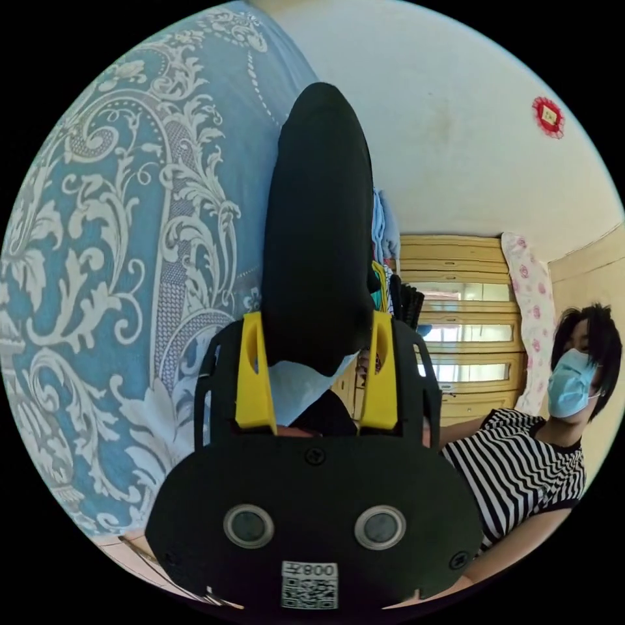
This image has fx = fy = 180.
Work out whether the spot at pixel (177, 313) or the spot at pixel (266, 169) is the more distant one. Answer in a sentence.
It's the spot at pixel (266, 169).

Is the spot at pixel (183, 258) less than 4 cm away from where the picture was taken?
no

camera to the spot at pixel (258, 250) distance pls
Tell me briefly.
Approximately 15.2 cm.

